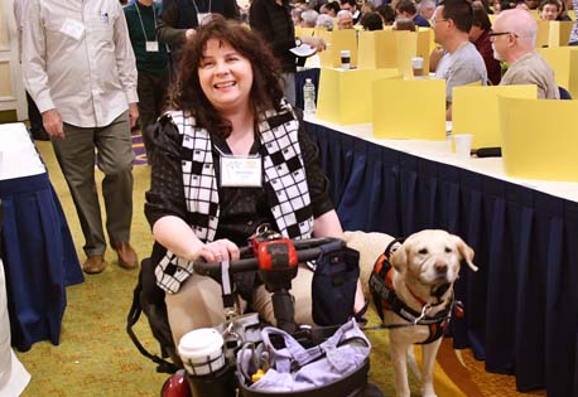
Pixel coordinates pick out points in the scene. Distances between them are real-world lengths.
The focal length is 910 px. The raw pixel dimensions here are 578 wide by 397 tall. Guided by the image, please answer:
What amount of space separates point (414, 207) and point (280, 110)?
1367 millimetres

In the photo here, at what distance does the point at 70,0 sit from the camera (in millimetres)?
4292

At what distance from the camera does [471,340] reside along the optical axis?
336 cm

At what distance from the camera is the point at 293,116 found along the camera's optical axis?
8.01ft

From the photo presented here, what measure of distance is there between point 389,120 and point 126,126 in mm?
1318

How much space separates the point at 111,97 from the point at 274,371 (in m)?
2.95

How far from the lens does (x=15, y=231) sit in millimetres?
3524

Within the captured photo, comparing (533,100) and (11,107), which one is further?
(11,107)

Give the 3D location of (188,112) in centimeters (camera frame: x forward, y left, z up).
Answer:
(239, 26, 22)

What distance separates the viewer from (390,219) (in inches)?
153

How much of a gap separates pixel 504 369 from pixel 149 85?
419 cm

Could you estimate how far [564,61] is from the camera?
554 centimetres

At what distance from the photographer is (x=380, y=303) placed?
2.81 meters

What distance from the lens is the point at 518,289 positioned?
118 inches

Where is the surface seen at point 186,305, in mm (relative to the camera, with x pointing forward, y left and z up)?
(2350, 262, -275)

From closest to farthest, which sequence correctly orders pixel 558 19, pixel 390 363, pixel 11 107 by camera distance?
pixel 390 363
pixel 11 107
pixel 558 19

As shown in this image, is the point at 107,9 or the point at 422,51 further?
the point at 422,51

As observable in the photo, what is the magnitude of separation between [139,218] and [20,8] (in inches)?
57.7

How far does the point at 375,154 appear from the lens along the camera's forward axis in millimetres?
4022

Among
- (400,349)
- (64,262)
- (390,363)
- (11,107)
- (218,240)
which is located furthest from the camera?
(11,107)

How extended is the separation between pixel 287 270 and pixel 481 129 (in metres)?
1.96

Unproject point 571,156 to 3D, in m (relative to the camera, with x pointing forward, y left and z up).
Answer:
(2.92, -0.92, 0.14)

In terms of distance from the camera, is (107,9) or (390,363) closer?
(390,363)
